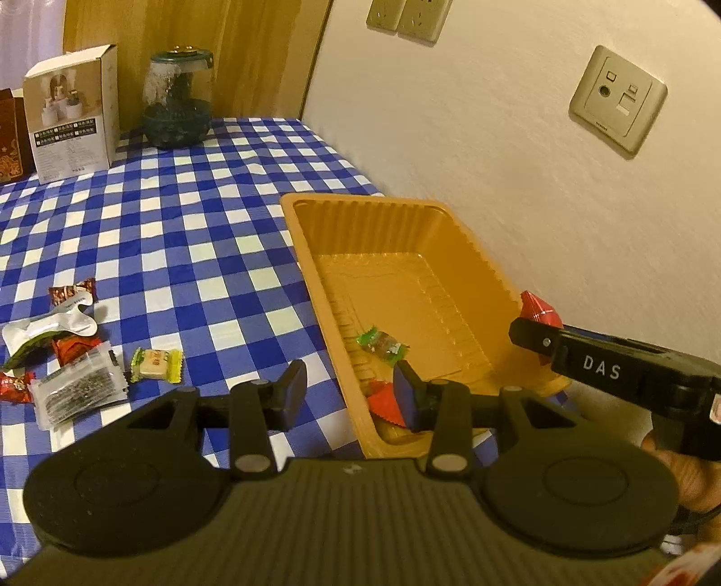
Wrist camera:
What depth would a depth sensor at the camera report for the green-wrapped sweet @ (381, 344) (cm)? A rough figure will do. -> approx. 29 cm
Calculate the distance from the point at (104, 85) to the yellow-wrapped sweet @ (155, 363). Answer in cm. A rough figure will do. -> approx. 41 cm
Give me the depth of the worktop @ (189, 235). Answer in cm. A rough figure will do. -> approx. 35 cm
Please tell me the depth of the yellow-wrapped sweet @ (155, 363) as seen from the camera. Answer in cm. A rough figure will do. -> approx. 23 cm
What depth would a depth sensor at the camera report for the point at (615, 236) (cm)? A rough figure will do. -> approx. 25 cm
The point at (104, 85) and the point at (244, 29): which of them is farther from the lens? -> the point at (244, 29)
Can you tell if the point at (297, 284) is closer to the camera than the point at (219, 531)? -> no
